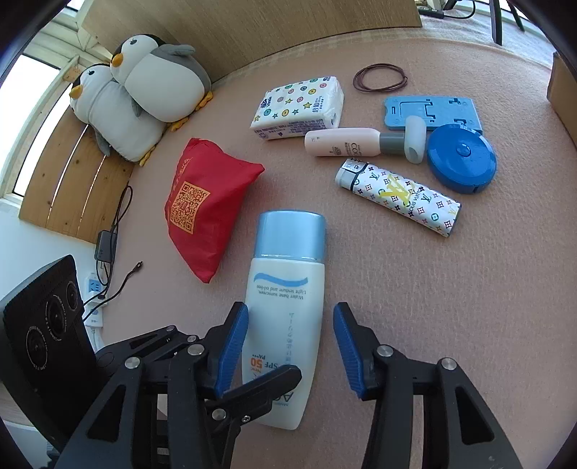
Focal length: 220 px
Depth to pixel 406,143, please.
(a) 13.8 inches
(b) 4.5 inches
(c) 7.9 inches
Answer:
b
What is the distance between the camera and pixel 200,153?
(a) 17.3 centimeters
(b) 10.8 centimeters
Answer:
a
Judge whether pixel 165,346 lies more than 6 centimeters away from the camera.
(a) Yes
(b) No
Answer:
a
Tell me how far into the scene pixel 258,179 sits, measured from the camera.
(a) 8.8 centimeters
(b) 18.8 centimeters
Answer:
b
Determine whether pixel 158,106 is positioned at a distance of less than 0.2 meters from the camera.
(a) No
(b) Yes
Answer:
a
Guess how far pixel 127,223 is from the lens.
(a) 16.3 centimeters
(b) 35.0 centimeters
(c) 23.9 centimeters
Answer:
b
